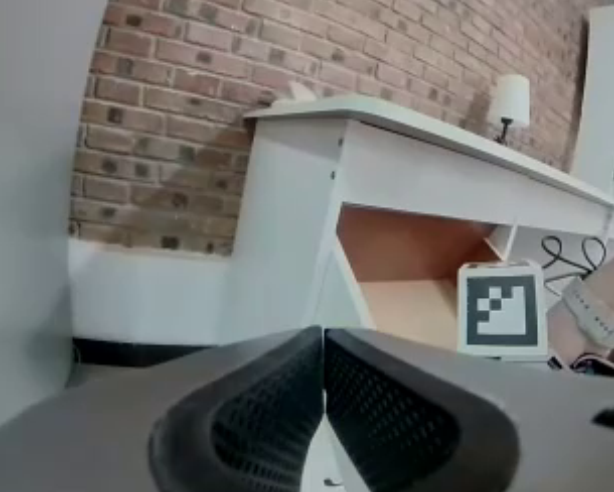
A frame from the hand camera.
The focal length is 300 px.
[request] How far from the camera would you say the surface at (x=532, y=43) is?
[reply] 98.2 centimetres.
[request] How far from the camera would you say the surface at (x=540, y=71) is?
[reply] 105.9 centimetres.
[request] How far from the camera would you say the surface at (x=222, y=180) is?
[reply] 75.4 centimetres.
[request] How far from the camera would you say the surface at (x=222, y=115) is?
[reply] 69.1 centimetres.
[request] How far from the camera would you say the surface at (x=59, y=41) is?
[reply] 32.6 centimetres.
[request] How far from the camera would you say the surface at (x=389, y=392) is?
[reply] 7.7 centimetres.
